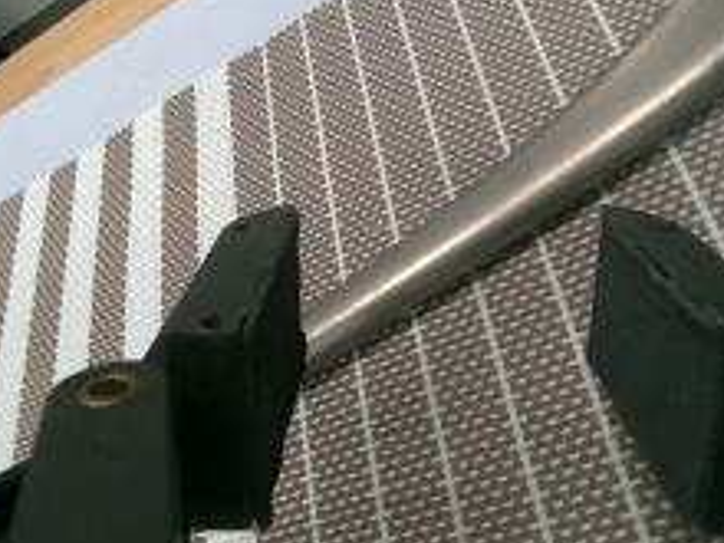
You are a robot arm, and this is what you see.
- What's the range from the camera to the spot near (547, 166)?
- 121 millimeters
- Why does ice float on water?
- Ice floats because it is less dense than liquid water.
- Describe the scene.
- A smooth, silvery metal piece, possibly a utensil handle, lies diagonally on a brown and white striped woven mat. Two black gripper fingers are in the foreground on either side. A pale surface and some light wood show at the top left.
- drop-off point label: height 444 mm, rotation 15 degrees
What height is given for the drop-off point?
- 444 mm
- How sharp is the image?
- Somewhat soft and low-resolution
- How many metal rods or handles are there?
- There is one long metal piece.
